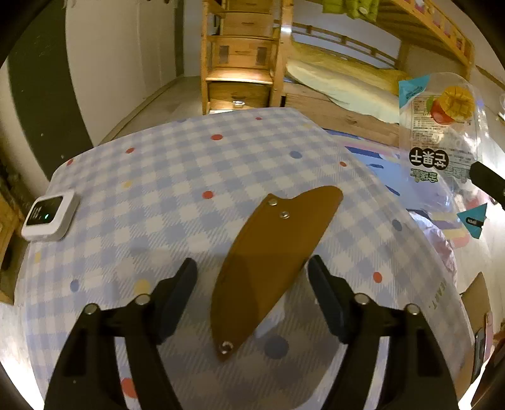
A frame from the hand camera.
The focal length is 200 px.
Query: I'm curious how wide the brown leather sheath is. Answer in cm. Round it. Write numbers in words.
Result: Five centimetres
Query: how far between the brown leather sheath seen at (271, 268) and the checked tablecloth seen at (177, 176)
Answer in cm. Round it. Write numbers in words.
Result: Thirteen centimetres
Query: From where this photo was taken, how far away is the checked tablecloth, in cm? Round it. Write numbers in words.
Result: Eighteen centimetres
